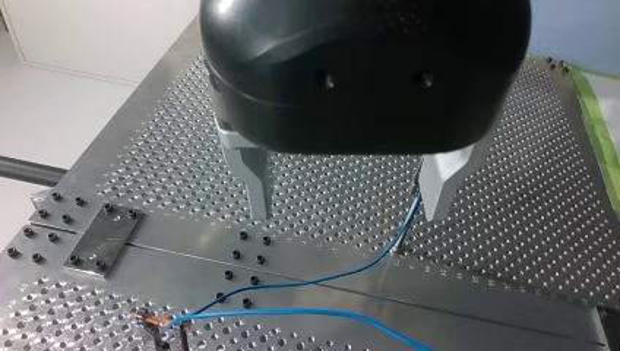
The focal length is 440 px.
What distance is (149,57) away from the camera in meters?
1.762

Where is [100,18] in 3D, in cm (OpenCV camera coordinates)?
(-80.4, -64.1, 166.9)

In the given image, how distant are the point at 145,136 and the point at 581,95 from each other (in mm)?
850

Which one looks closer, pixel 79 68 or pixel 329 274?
pixel 329 274

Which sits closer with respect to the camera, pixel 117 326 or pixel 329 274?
pixel 117 326

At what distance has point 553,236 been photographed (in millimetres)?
630

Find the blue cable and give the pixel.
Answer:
(351, 271)

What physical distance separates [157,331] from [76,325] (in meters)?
0.196

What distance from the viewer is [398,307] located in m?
0.519

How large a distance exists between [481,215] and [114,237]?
1.612 feet

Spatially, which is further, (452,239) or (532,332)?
(452,239)

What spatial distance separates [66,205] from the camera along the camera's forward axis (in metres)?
0.560

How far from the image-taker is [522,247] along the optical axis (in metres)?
0.608

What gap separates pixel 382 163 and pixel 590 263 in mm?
315

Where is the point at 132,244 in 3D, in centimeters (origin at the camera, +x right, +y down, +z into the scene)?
(-21.9, 6.7, 53.4)

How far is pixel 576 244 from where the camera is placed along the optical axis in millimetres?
624

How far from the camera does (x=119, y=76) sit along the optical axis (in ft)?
6.088

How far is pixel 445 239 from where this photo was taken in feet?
1.971
